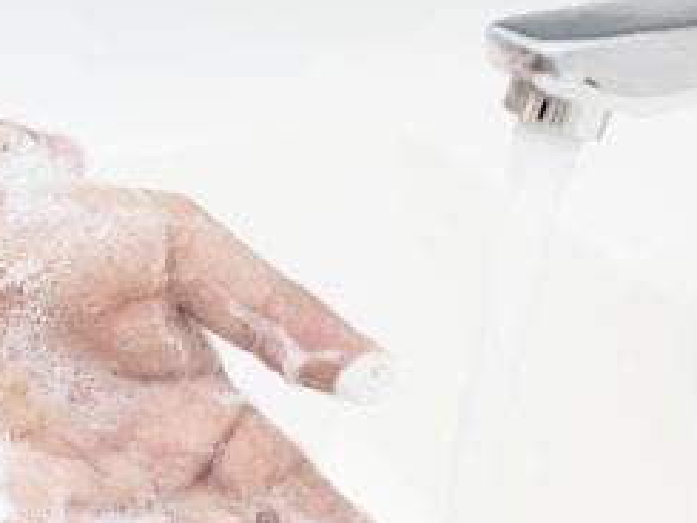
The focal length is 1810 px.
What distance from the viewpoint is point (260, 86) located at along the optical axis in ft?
3.01

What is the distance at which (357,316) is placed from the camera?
89 cm

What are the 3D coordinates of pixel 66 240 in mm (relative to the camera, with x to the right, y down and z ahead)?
(-100, -8, 658)

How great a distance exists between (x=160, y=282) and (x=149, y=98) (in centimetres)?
27

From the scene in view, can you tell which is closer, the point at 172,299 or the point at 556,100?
the point at 556,100

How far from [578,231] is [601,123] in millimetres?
197

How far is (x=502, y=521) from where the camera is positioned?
0.78m

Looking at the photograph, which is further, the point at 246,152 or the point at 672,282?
the point at 246,152

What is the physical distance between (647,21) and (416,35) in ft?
1.54

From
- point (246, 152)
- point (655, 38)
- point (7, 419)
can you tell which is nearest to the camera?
point (655, 38)

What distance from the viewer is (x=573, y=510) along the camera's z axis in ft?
2.43

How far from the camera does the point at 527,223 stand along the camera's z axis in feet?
1.89

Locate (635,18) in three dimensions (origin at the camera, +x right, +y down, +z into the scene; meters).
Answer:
(0.09, -0.07, 0.53)

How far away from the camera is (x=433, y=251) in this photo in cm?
85

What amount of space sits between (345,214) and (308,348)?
295 millimetres

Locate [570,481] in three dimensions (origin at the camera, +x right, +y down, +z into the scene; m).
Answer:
(0.09, 0.09, 0.74)

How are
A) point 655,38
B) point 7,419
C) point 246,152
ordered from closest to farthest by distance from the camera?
1. point 655,38
2. point 7,419
3. point 246,152

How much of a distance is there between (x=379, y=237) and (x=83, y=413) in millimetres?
264

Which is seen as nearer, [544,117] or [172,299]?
[544,117]

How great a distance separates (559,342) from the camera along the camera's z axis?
0.74 meters

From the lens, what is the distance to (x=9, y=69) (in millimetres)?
941

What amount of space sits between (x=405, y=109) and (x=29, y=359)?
11.4 inches

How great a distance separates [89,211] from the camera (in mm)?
658
